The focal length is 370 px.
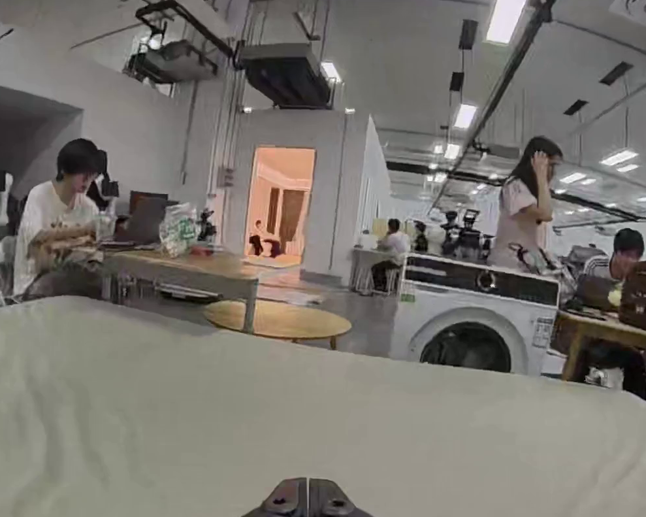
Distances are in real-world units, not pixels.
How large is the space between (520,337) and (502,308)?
0.132m

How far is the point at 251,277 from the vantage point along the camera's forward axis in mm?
1116

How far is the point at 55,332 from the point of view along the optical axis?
2.418ft

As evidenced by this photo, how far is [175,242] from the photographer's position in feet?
3.936

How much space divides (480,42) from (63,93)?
669.9cm

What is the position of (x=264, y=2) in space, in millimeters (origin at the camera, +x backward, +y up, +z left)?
(-5549, 4511, 945)

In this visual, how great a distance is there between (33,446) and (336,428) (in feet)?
1.449

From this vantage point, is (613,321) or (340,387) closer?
(340,387)

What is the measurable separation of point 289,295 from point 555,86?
6842 millimetres

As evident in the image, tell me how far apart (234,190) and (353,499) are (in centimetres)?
639.9

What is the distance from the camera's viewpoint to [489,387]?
2.640 feet

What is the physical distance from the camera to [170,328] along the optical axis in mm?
954

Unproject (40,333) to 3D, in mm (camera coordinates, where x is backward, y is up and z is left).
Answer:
(-709, -154, 677)

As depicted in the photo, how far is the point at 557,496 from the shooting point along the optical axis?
36.7cm

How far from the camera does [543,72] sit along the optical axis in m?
5.996

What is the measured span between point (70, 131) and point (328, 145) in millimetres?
4007

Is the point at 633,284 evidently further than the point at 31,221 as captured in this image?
No

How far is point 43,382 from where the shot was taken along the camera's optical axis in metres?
0.491

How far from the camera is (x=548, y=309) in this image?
3.816ft

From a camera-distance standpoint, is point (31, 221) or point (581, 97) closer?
point (31, 221)

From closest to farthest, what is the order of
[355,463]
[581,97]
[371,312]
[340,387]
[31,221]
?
[355,463]
[340,387]
[31,221]
[371,312]
[581,97]

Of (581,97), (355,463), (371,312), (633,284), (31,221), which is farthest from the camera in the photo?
(581,97)

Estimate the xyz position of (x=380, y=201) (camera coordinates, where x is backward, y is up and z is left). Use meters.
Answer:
(-7.262, 1.133, -1.127)
